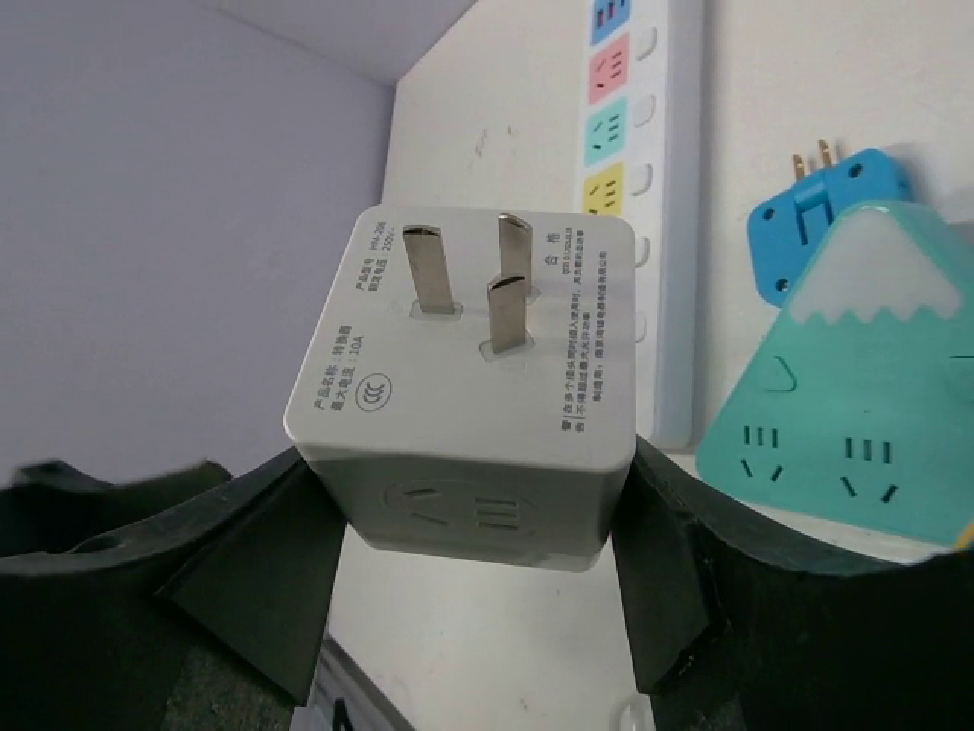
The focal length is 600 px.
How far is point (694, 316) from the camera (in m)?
0.322
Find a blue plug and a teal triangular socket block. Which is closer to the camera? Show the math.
Blue plug: at (789, 224), depth ~ 26.6 cm
Teal triangular socket block: at (843, 425), depth ~ 21.4 cm
Comparison: 21.4 < 26.6
Closer: teal triangular socket block
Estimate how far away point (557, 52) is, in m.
0.473
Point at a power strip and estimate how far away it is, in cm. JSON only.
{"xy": [636, 171], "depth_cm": 33.1}
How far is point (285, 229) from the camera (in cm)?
71.5
